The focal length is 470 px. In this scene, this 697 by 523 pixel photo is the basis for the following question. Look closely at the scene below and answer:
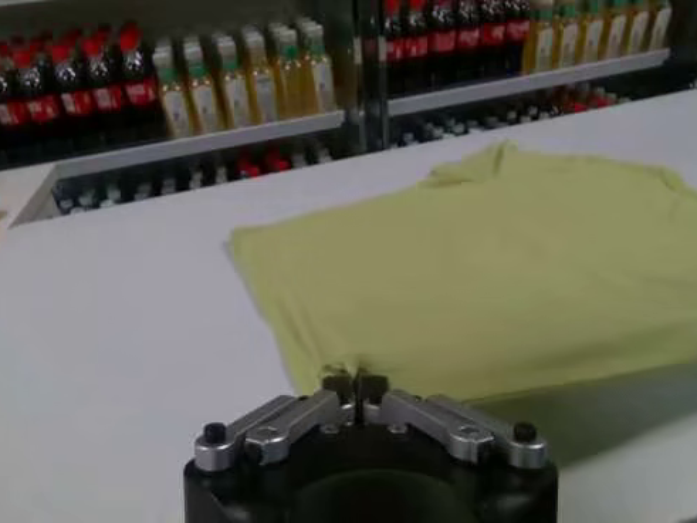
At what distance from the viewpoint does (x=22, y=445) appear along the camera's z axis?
319 mm

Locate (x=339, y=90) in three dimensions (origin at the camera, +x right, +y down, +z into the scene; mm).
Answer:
(-22, -421, 1159)

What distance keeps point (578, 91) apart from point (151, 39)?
1.29 metres

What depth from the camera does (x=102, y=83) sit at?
1.01 meters

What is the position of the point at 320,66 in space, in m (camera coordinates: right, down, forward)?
(-0.070, -0.471, 1.135)

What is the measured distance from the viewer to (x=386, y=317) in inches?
15.94

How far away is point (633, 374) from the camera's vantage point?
1.094 feet

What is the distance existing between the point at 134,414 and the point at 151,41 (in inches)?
48.51

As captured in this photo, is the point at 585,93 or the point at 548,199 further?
the point at 585,93

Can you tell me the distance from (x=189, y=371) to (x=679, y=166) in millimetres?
641

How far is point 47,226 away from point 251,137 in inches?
24.23

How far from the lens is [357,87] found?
1.08 metres

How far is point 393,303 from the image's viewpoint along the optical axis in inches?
16.54

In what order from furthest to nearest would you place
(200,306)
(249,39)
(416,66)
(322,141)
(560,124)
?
(322,141), (416,66), (249,39), (560,124), (200,306)

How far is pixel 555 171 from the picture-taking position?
62.1 centimetres

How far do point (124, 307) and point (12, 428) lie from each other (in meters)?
0.14

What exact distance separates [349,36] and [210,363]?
2.894 ft

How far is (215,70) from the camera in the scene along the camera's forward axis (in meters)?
1.10

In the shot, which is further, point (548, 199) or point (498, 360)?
point (548, 199)

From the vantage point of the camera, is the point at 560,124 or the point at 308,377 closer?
the point at 308,377

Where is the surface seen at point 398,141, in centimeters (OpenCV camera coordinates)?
(14.7, -35.9, 141.9)

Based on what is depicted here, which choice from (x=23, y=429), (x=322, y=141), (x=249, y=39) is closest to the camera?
(x=23, y=429)

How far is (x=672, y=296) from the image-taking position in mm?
401
